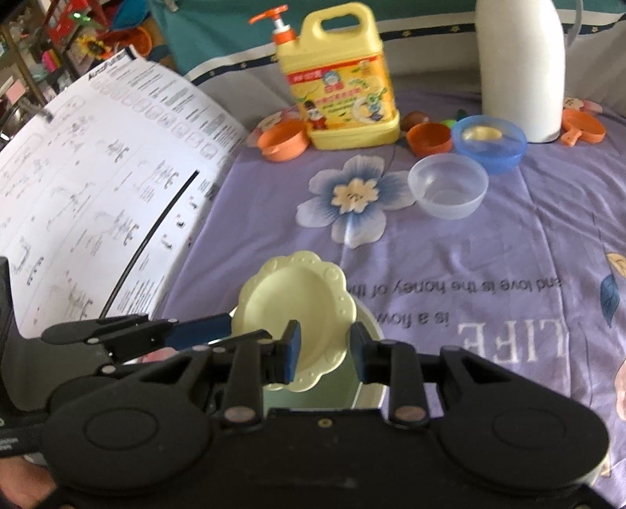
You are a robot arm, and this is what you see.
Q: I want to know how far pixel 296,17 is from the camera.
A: 42.2 cm from the camera.
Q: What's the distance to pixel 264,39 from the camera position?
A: Around 48.2 cm.
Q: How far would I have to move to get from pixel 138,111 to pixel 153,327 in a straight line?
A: It comes to 56.5 cm.
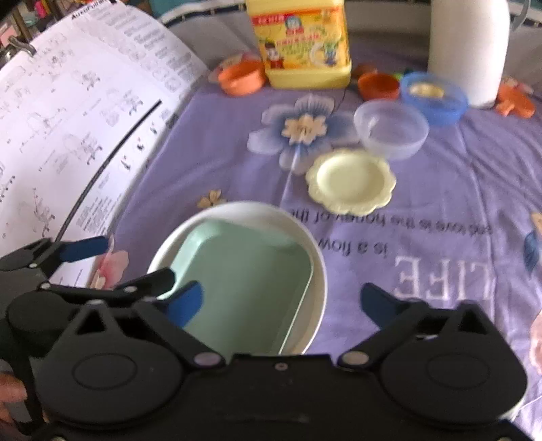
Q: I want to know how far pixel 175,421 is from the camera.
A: 3.4 cm from the camera.
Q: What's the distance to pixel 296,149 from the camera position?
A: Around 32.2 cm.
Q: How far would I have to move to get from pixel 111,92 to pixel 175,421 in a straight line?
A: It comes to 57.3 cm.
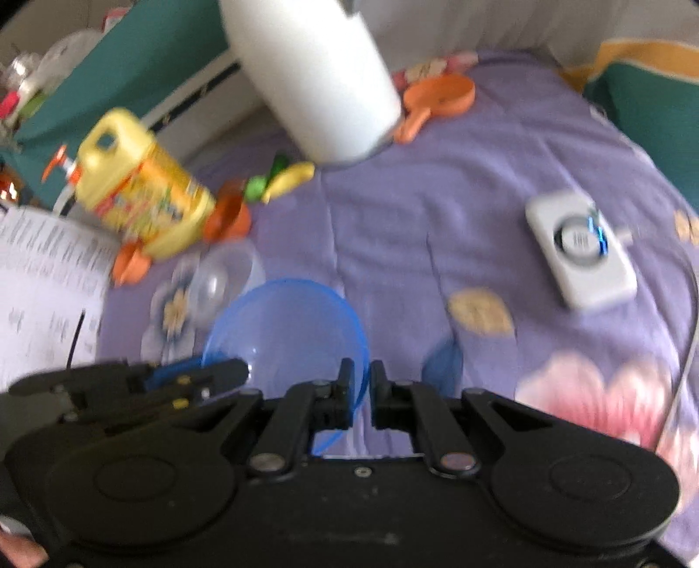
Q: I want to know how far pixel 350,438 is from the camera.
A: 21.5 cm from the camera.
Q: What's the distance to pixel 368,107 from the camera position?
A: Around 32.1 cm.
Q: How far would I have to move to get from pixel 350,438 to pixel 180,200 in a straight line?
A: It comes to 35.8 cm.
